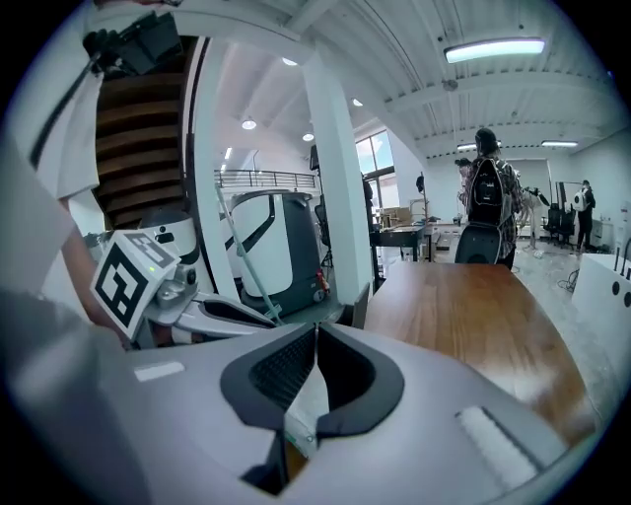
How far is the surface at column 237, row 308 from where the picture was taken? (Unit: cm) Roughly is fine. 16
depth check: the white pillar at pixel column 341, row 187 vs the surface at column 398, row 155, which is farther surface at column 398, row 155
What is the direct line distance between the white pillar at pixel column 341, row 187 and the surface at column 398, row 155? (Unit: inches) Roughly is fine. 226
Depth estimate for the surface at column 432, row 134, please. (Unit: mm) 2477
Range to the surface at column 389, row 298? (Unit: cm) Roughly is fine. 49
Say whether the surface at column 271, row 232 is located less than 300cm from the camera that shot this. Yes.
